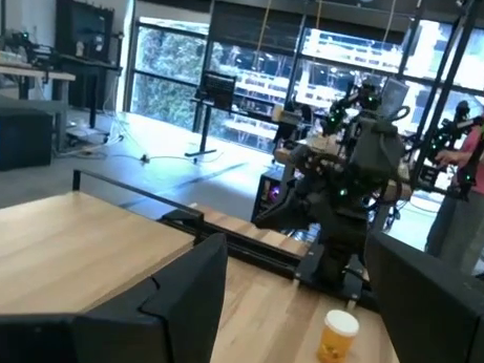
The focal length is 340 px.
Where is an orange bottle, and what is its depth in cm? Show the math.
Location: (338, 337)
Edges: (322, 332), (351, 345)
Size in the image = sqrt((351 - 322)^2 + (345 - 332)^2) = 32 px
True size: about 4.1 cm
Distance from the camera = focal length * true size / size in the image = 340 * 4.1 / 32 = 43.6 cm
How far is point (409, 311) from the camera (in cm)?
8.0
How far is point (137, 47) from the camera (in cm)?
475.6
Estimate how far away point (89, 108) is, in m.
4.28
